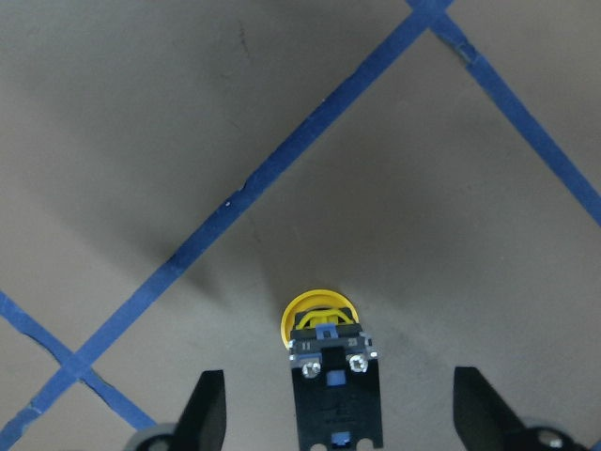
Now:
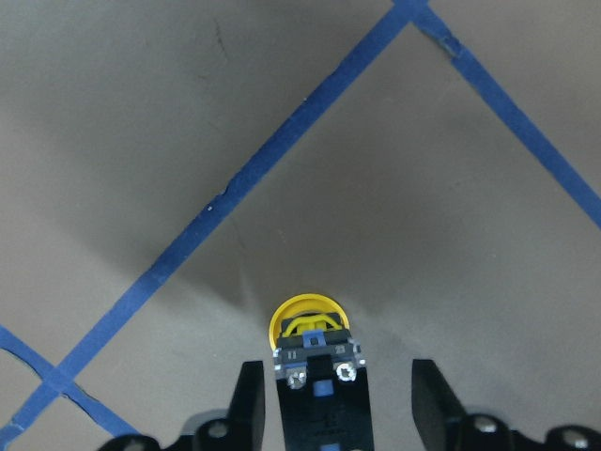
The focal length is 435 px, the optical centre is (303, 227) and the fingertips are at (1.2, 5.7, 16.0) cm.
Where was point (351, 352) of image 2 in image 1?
[363, 345]
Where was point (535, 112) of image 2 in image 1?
[546, 118]
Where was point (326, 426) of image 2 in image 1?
[338, 414]
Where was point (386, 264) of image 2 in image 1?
[396, 263]
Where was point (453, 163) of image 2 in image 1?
[464, 167]
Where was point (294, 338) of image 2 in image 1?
[307, 331]
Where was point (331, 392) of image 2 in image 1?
[343, 382]
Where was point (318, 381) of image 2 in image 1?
[331, 371]
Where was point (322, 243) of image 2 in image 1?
[335, 241]
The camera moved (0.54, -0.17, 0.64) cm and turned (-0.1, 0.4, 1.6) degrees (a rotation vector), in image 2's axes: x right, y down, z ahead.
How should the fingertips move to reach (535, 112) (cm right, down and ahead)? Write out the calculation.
Match in image 1: (546, 118)
Lens distortion: small
Without the rotation = (546, 118) rotated by (0.1, -0.4, -1.6) degrees = (539, 111)
Shift in x = 539 - 535 = 4 px, too small to triangulate
Estimated depth ≈ 20.6 cm
Right of the camera = (x - centre x) · depth / focal length = (535 - 303) · 20.6 / 435 = 11.0 cm
Down from the camera = (y - centre y) · depth / focal length = (112 - 227) · 20.6 / 435 = -5.4 cm
Offset = (right, down, depth) - fingertips = (11.0, -5.4, 20.6) - (1.2, 5.7, 16.0) = (9.8, -11.1, 4.6) cm
Between the fingers? no
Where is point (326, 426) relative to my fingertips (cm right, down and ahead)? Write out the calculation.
Match in image 1: (338, 414)
Lens distortion: small
Without the rotation = (338, 414) rotated by (0.1, -0.4, -1.6) degrees = (340, 412)
Shift in x = 340 - 326 = 14 px
Pixels from centre = 340 - 303 = 37 px
Depth = (focal length · move right - pixels from centre · move ahead) / shift = (435 · 0.54 - 37 · 0.64) / 14 = (234.9 - 23.68) / 14 = 211.22 / 14 = 15.1 cm
Right of the camera = (x - centre x) · depth / focal length = (326 - 303) · 15.1 / 435 = 0.8 cm
Down from the camera = (y - centre y) · depth / focal length = (426 - 227) · 15.1 / 435 = 6.9 cm
Offset = (right, down, depth) - fingertips = (0.8, 6.9, 15.1) - (1.2, 5.7, 16.0) = (-0.4, 1.2, -0.9) cm
Between the fingers? maybe
